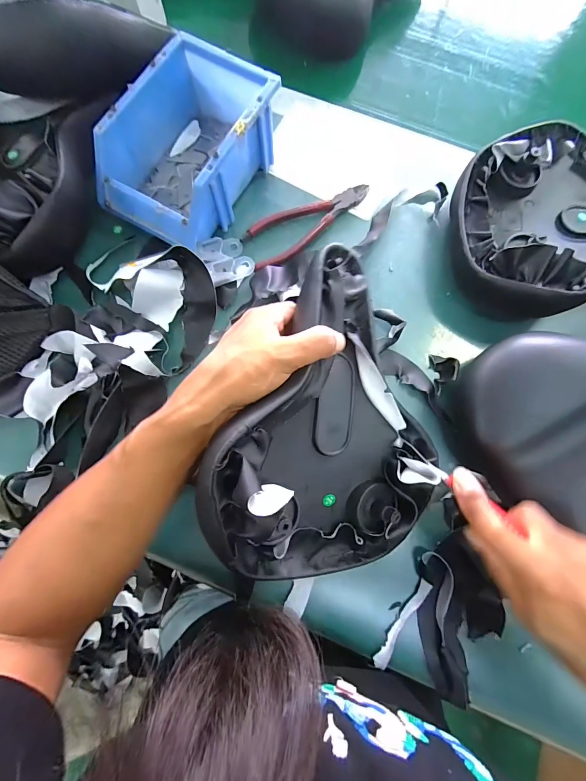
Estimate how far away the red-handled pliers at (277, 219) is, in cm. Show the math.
Opposite edges: (242, 240), (369, 187)
Real size across the line of sight: about 14.8 cm
Size in pixels = sqrt((369 - 242)^2 + (240 - 187)^2) = 138 px
Focal length: about 340 px
Depth = focal length * real size / size in pixels = 340 * 14.8 / 138 = 36.5 cm
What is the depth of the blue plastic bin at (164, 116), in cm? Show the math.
Opposite edges: (242, 59), (128, 223)
Real size across the line of sight: about 20.2 cm
Size in pixels = sqrt((242 - 128)^2 + (223 - 59)^2) = 200 px
Depth = focal length * real size / size in pixels = 340 * 20.2 / 200 = 34.3 cm
